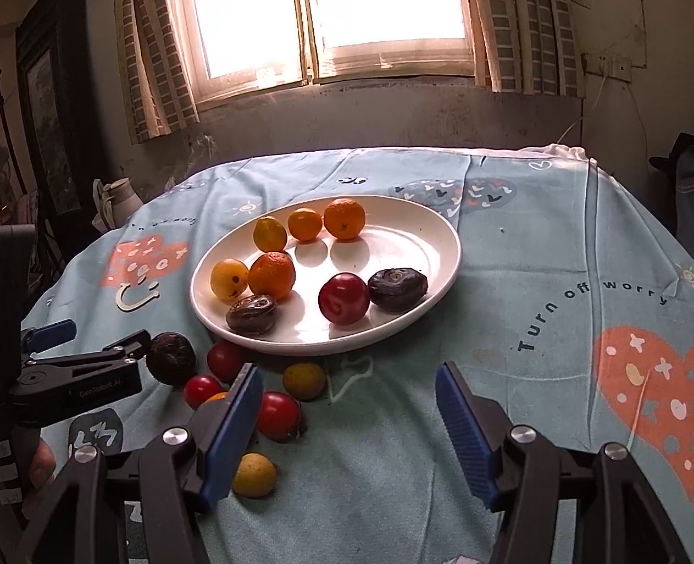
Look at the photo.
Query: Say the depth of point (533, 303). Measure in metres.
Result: approx. 0.246 m
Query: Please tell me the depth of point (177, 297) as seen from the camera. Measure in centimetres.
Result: approx. 33.2 cm
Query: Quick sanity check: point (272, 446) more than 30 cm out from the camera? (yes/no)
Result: no
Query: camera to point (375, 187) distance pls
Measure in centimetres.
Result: approx. 49.7 cm
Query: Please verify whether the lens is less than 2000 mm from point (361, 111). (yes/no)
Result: yes
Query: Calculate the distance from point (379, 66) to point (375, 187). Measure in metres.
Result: approx. 0.686 m
